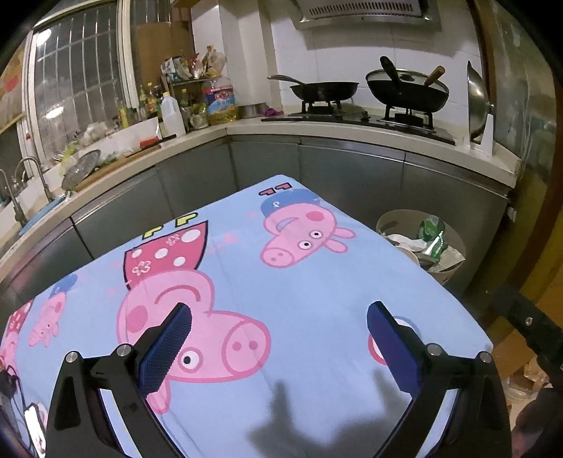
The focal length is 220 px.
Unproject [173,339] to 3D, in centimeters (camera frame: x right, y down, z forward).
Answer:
(-5.1, 4.7, 8.9)

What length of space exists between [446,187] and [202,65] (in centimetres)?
139.5

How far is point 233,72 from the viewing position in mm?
995

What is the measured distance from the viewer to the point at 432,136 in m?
0.463

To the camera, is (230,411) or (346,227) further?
(346,227)

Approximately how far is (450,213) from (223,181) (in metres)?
0.933

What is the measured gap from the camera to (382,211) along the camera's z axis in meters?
0.653

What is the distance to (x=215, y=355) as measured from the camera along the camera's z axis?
0.729ft

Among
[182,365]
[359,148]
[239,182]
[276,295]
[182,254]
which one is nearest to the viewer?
[182,365]

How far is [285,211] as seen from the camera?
43.2 cm

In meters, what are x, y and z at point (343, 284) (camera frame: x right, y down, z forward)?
(0.089, 0.057, 0.286)

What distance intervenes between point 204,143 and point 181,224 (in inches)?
21.53

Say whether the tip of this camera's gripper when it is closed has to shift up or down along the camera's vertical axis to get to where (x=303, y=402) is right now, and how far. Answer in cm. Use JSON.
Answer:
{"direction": "down", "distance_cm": 12.9}

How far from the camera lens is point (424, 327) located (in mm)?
217

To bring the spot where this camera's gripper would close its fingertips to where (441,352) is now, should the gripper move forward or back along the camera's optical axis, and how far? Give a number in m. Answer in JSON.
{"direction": "back", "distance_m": 0.071}

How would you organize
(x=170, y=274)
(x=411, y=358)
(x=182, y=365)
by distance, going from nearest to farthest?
(x=411, y=358) → (x=182, y=365) → (x=170, y=274)

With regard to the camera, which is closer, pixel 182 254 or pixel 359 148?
pixel 182 254

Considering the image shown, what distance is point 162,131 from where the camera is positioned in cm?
90.9

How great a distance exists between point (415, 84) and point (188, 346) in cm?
81.9

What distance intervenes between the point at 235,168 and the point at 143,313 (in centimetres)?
85.1

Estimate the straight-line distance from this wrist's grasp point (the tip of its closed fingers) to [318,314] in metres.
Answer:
0.145

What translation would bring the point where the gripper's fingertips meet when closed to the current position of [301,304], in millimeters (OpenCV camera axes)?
(29, 45, 138)

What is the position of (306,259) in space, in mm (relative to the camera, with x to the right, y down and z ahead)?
(42, 25, 328)

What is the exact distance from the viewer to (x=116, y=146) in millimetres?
821

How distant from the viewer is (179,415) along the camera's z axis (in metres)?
0.162

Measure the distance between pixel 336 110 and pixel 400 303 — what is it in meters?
0.875
